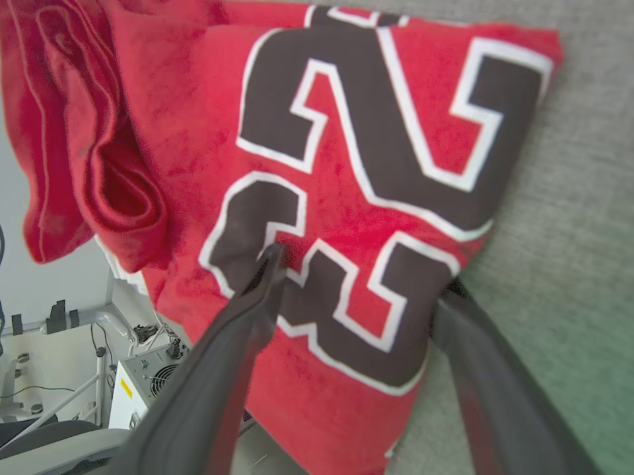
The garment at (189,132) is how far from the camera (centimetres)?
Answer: 12.5
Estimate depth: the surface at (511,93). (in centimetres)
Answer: 6.2
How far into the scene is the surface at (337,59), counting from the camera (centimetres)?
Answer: 8.0
